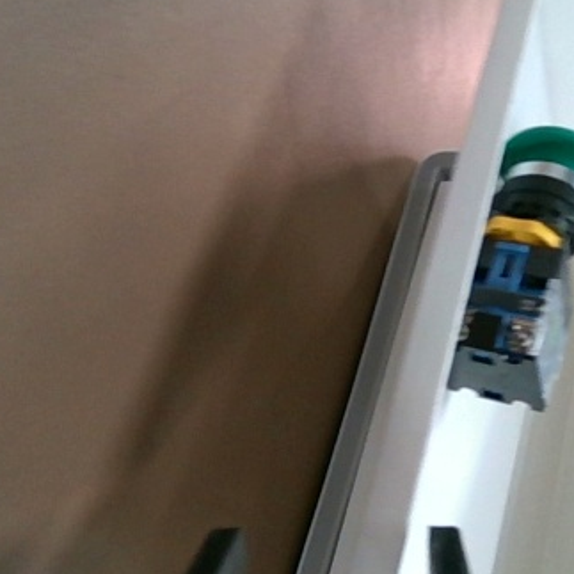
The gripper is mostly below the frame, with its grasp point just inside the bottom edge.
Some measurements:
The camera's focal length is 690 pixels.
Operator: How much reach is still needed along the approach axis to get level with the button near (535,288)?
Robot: 26 mm
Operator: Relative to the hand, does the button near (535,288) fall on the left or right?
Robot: right
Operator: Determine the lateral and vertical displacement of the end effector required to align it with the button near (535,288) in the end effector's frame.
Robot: right by 52 mm; up by 64 mm
